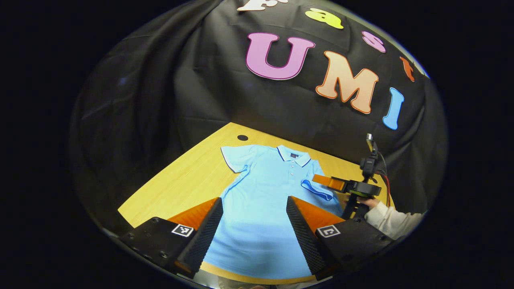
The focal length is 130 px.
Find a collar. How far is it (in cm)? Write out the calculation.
Location: (302, 159)
Opposite edges: (278, 151), (309, 161)
Apparent size = √((309 − 278)² + (161 − 151)²) = 33 px
Actual size ≈ 14.4 cm
Depth = focal length × actual size / apparent size = 130 × 14.4 / 33 = 56.7 cm
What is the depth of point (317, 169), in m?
0.504
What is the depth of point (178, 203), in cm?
25.7
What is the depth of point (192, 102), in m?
0.631
